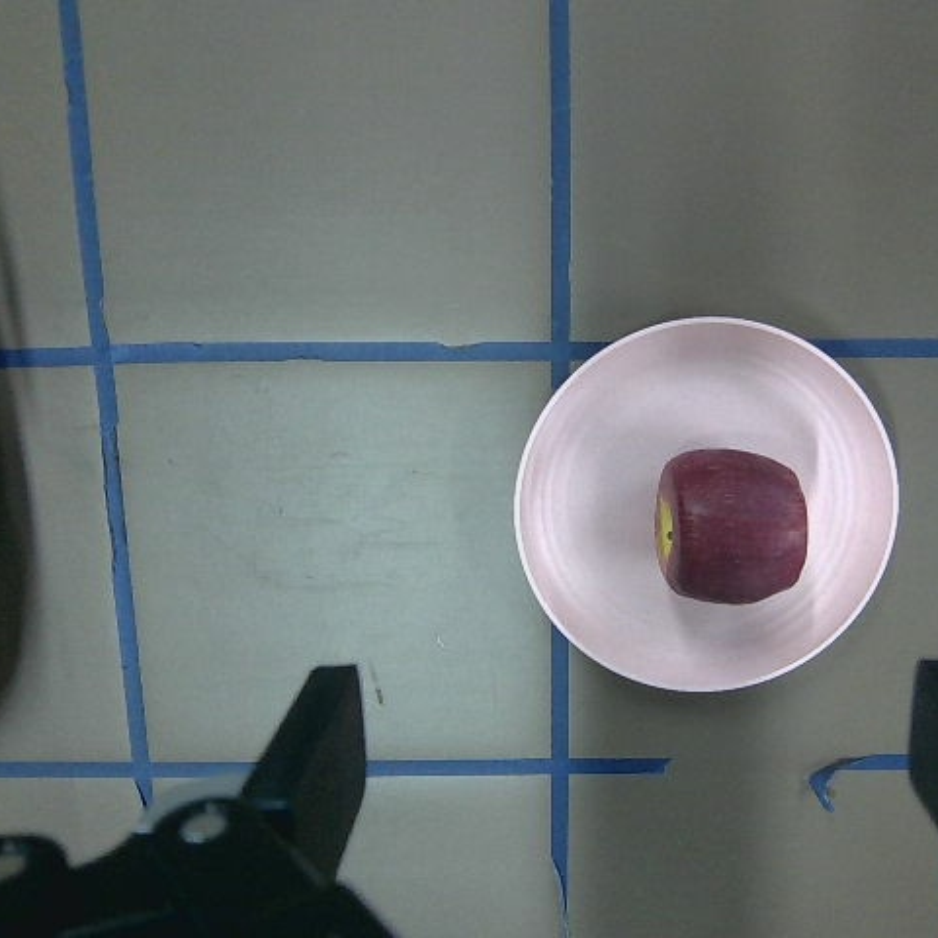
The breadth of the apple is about 73 mm.
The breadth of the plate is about 197 mm.
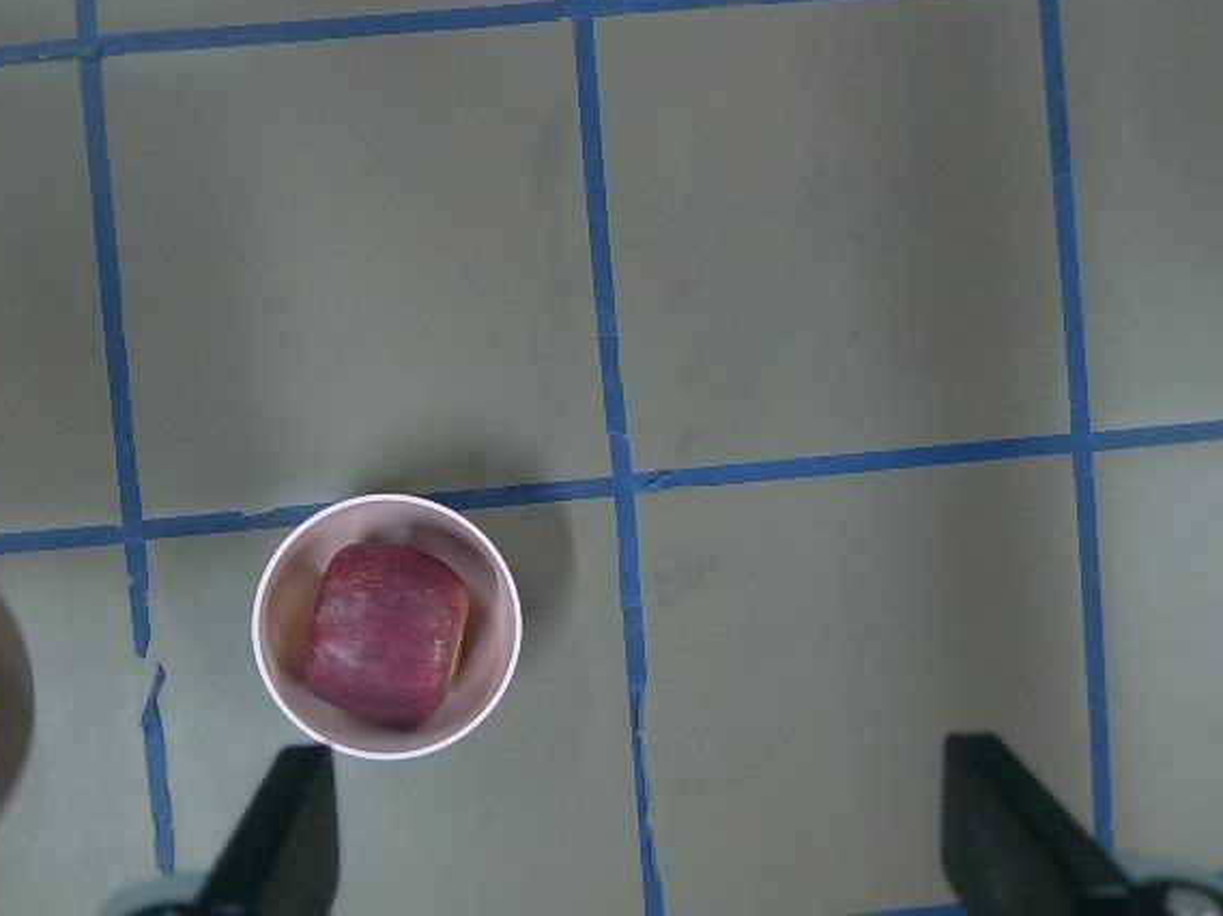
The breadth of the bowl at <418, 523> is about 120 mm.
